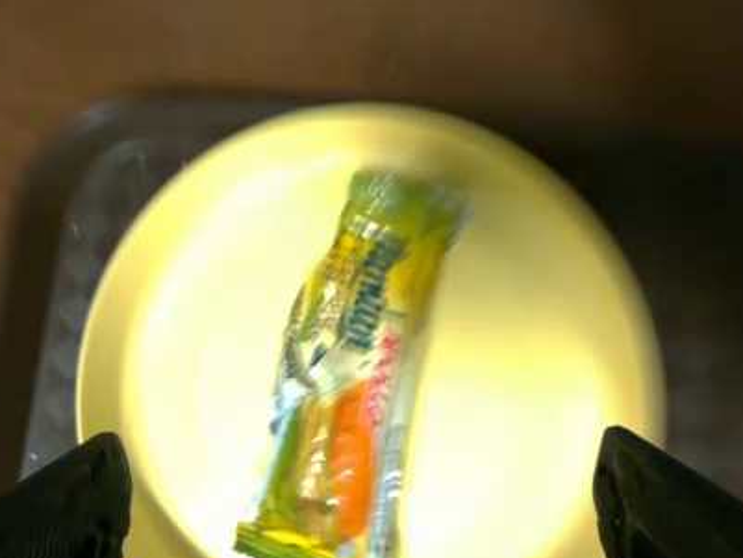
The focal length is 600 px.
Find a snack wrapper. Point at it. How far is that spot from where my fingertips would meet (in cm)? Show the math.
Where the fingertips would meet: at (348, 485), depth ≈ 9.5 cm
Snack wrapper: at (315, 529), depth ≈ 19.7 cm
Forward = object depth - fingertip depth = 19.7 - 9.5 = 10.2 cm
Right of the fingertips ≈ -1.1 cm
Down from the fingertips ≈ 5.2 cm
Total distance = √(forward² + right² + down²) = √(10.2² + (-1.1)² + 5.2²) = 11.5 cm
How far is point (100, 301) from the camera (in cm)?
20.5
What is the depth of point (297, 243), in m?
0.22
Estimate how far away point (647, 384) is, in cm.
18.3
